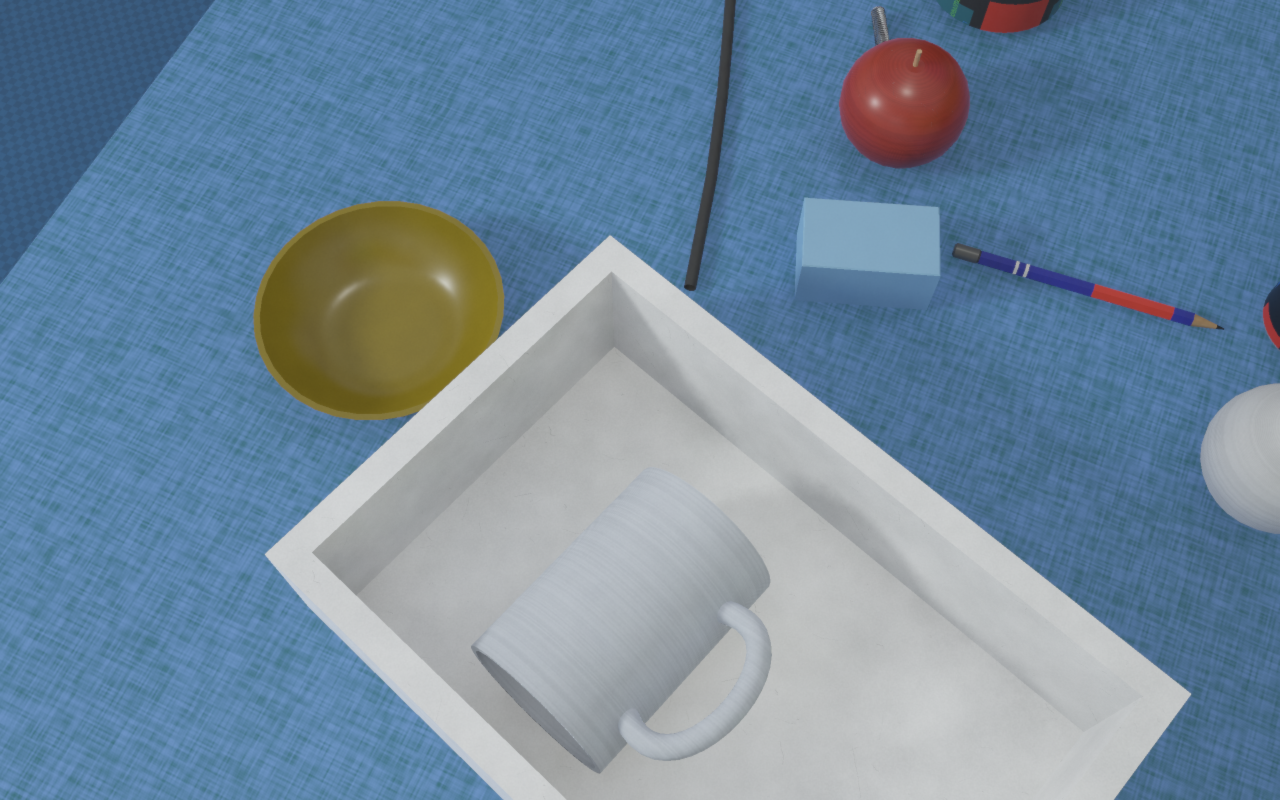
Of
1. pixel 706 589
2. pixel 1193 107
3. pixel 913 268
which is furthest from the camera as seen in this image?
pixel 1193 107

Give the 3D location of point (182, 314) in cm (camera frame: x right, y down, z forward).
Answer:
(-22.7, -4.2, 64.4)

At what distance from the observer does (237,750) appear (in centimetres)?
55.6

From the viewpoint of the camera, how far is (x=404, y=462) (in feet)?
1.741

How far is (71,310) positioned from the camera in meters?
0.645

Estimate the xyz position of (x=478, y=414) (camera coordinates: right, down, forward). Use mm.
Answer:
(-69, 6, 556)

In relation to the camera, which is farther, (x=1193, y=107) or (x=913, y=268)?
(x=1193, y=107)

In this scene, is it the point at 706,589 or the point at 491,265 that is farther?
the point at 491,265

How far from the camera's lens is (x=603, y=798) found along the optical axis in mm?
545

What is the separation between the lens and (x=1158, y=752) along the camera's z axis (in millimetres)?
556

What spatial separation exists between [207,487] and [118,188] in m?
0.180

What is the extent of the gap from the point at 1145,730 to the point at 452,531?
302 mm

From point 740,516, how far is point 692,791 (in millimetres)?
124

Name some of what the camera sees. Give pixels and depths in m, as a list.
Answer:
- bowl (377, 309): 0.641 m
- block (867, 253): 0.620 m

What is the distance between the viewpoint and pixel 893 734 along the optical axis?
1.823ft

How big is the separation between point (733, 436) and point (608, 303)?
3.35 inches

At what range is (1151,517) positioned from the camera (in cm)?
60.0

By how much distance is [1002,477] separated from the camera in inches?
23.95
